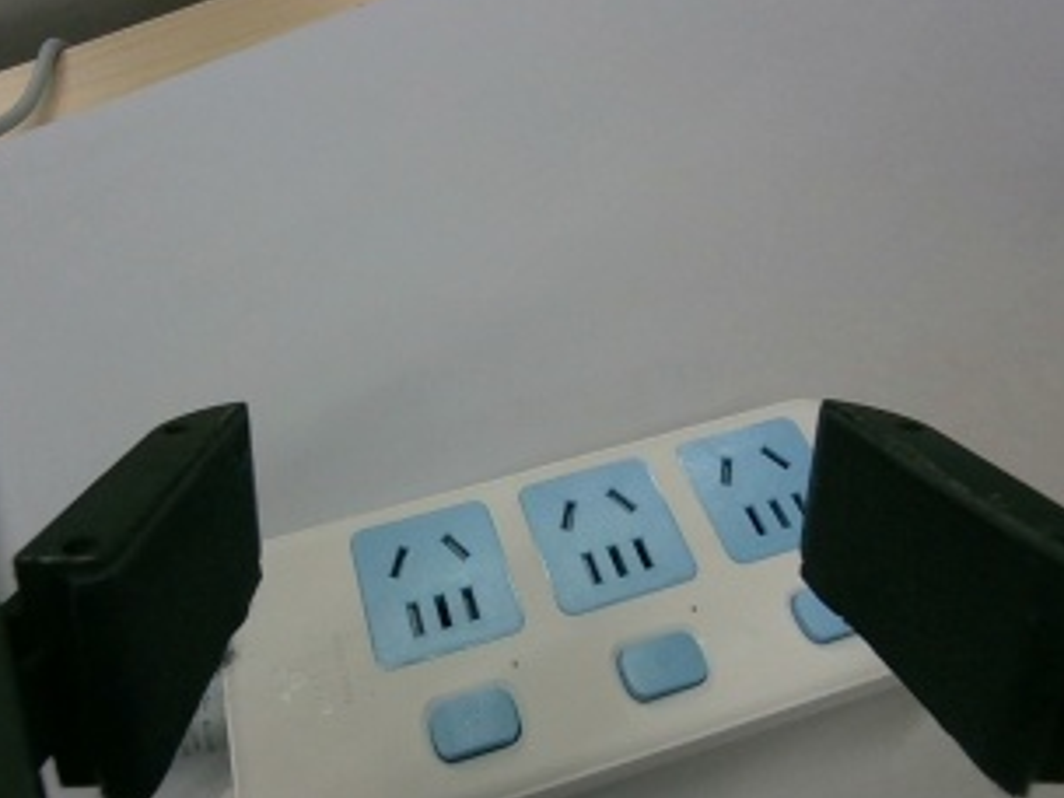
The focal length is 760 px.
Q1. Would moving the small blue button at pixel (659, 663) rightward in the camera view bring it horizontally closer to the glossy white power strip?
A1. no

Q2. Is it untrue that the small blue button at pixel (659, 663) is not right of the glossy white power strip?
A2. yes

